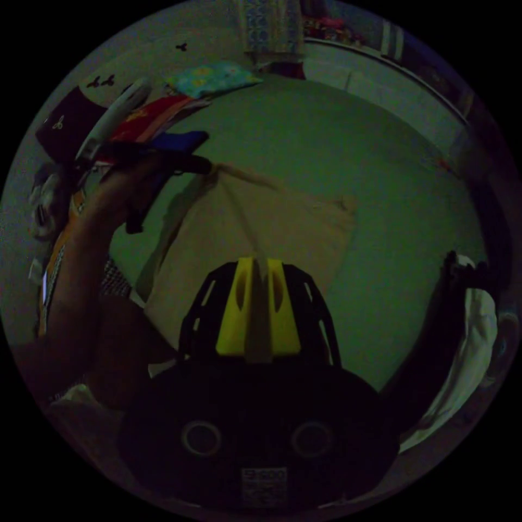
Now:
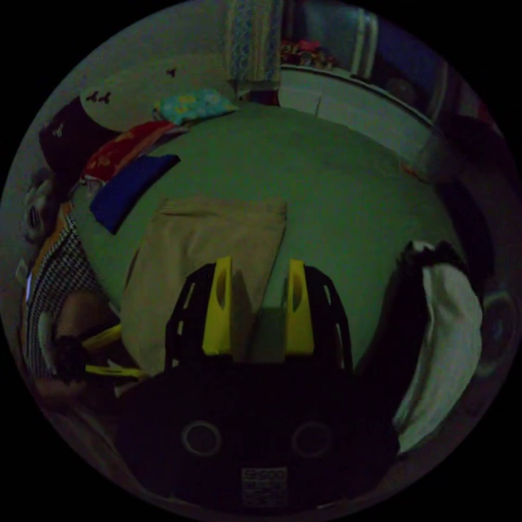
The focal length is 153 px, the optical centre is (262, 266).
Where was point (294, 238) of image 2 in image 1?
[357, 238]
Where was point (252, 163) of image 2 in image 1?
[297, 142]
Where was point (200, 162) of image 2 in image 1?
[235, 139]
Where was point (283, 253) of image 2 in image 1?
[346, 254]
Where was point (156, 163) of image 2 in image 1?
[181, 141]
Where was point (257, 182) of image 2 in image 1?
[309, 167]
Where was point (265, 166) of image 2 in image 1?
[313, 147]
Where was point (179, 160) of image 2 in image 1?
[207, 136]
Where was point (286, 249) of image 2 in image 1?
[350, 251]
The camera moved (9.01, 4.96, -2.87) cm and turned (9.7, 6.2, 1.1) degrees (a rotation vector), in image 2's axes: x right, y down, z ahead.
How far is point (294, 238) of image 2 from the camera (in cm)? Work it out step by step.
Same point in image 1: (357, 238)
Lens distortion: too large to triangulate
Estimated depth ≈ 32.7 cm
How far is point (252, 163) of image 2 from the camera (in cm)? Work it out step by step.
Same point in image 1: (297, 142)
Lens distortion: too large to triangulate
Estimated depth ≈ 45.6 cm
